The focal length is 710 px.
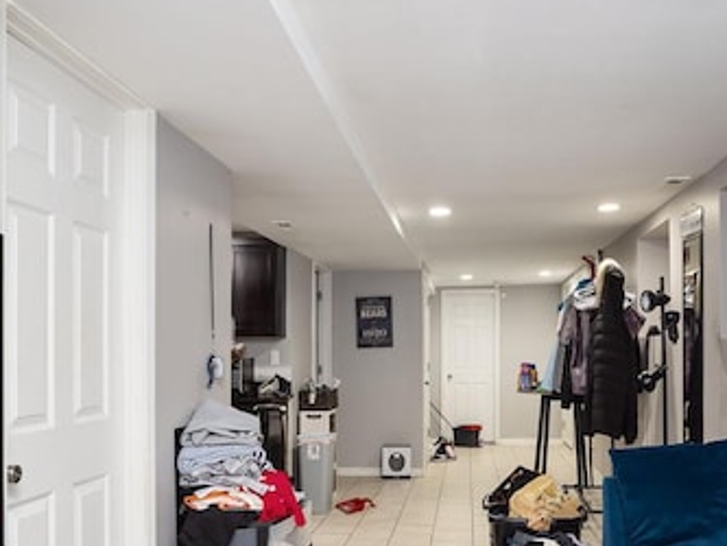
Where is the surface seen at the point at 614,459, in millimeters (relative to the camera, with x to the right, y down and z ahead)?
(991, 735, 2651)

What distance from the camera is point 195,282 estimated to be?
3170 millimetres

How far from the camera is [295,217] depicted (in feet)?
15.9

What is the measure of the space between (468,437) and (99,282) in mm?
7718

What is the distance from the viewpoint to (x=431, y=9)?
2.23 metres

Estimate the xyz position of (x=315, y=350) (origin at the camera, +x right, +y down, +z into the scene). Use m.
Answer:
(-0.48, 0.82, 7.34)

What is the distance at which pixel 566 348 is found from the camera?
524 centimetres

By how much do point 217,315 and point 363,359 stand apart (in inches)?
167

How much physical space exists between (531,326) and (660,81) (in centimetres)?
764

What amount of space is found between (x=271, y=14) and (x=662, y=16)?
119 cm

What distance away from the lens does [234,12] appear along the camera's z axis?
204 cm

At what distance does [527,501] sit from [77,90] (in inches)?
108

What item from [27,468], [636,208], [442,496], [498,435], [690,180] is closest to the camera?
[27,468]

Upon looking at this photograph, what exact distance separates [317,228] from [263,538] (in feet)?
9.43

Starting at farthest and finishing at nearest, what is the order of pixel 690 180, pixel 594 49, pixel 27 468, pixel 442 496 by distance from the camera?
pixel 442 496
pixel 690 180
pixel 594 49
pixel 27 468

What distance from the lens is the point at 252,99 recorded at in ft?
8.81

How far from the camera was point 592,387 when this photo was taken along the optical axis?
441cm

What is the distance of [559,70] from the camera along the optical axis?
8.71 feet

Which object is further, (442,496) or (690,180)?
(442,496)

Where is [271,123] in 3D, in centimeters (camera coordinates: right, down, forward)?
(-35, -57, 294)

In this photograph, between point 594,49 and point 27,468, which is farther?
point 594,49

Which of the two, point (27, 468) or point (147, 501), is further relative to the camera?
point (147, 501)

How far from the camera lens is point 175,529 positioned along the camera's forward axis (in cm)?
281
